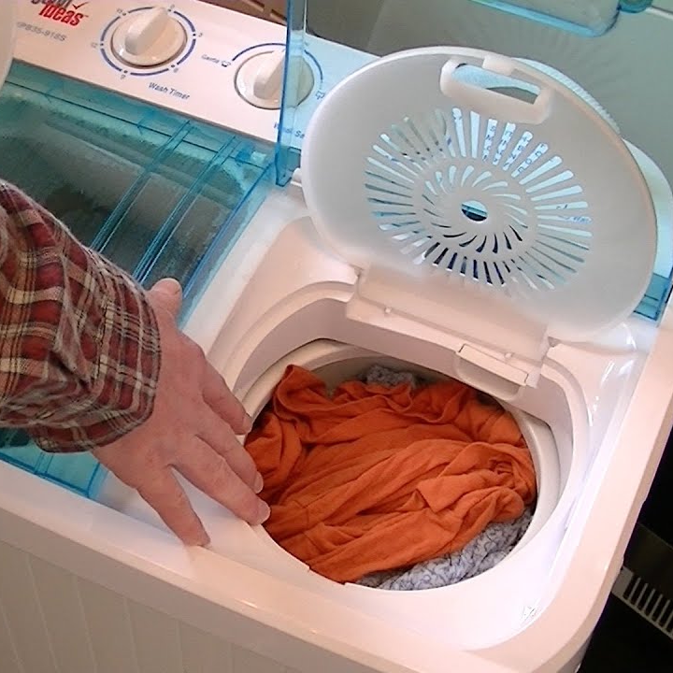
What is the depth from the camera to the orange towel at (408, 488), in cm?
81.7
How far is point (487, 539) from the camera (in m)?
0.773
